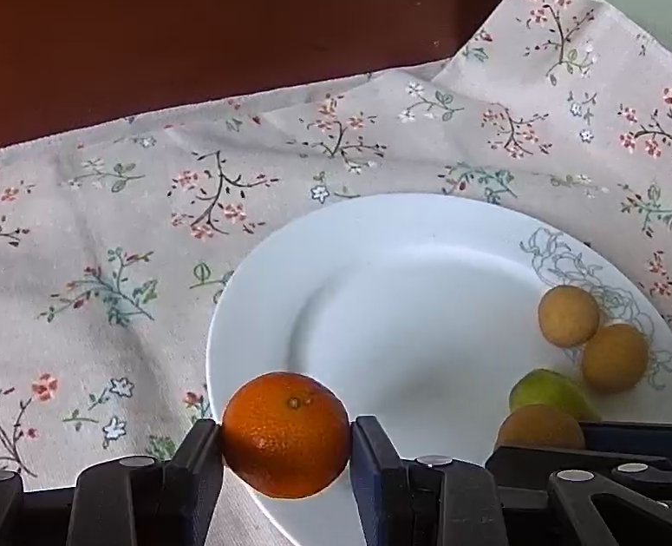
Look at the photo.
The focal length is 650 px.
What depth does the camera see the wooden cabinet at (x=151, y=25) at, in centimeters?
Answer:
30.8
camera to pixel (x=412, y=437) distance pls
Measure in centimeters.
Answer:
22.8
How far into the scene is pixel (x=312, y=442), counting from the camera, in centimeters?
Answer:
13.9
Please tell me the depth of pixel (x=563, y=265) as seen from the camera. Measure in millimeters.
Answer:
300
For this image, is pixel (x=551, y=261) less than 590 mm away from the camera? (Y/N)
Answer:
Y
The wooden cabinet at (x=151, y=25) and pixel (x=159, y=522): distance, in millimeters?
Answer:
276
